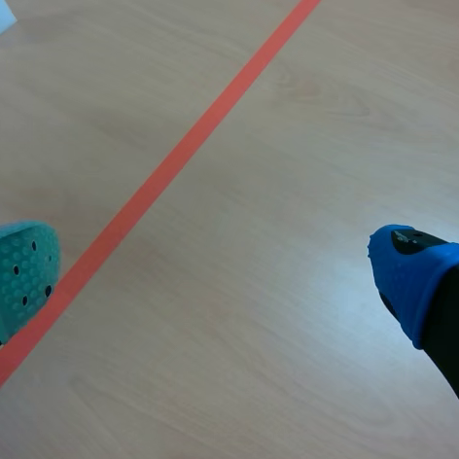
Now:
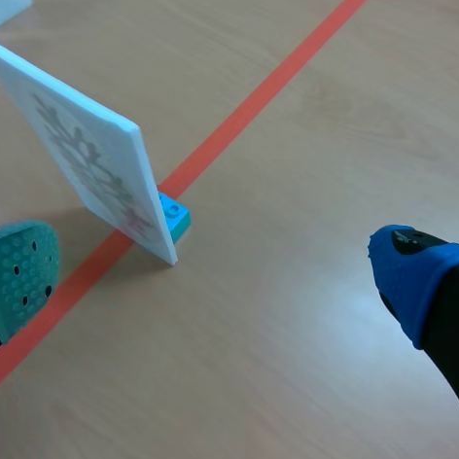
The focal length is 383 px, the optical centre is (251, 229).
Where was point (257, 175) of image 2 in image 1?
[238, 160]
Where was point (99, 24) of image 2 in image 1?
[80, 35]
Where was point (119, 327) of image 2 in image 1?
[123, 305]
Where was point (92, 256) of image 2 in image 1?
[94, 245]
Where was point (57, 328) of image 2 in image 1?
[68, 311]
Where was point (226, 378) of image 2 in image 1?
[224, 341]
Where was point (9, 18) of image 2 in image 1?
out of view
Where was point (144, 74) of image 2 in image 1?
[126, 77]
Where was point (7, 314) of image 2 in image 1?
on the gripper
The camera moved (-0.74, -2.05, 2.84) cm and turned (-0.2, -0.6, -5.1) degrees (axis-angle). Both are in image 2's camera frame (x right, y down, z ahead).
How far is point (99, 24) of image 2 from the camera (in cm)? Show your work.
Same point in image 1: (80, 35)
Lens distortion: small
Corrected for the turn = (80, 35) rotated by (0.2, 0.6, 5.1) degrees = (102, 20)
Shift in y = 20 - 24 = -4 px, too small to triangulate
Depth by eye ≈ 41.2 cm
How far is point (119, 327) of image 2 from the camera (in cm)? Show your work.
Same point in image 1: (123, 305)
Lens distortion: small
Corrected for the turn = (123, 305) rotated by (0.2, 0.6, 5.1) degrees = (121, 292)
Shift in y = 292 - 327 = -35 px
Pixels from centre = 292 - 229 = 63 px
Depth = (focal length * move down - pixels from centre * move ahead) / shift = (383 * (-2.05) - 63 * 2.84) / (-35) = (-785.15 - 178.92) / (-35) = -964.07 / (-35) = 27.5 cm
